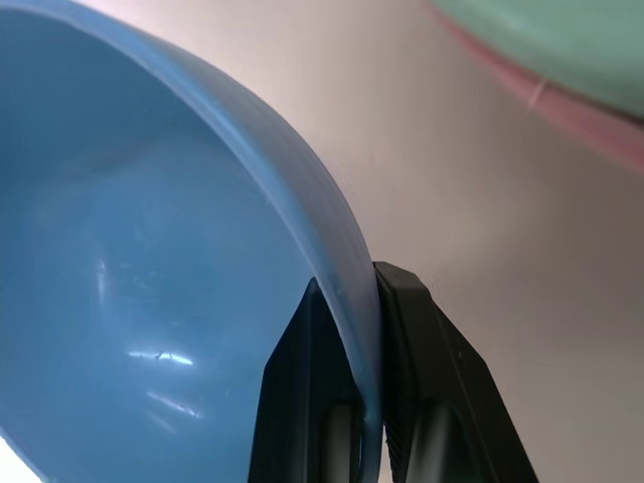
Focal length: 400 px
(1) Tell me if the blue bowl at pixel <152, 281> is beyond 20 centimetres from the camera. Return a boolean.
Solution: False
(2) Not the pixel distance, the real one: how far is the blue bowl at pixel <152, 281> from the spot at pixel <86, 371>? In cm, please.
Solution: They're about 4.2 centimetres apart.
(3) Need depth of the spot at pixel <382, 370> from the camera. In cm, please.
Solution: The spot at pixel <382, 370> sits about 6.8 centimetres away.
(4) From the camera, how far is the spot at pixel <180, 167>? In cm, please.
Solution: Close to 11.5 centimetres.
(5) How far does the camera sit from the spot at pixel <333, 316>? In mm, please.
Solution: It's roughly 62 millimetres from the lens.
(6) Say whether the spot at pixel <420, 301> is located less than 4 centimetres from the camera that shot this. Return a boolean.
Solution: False
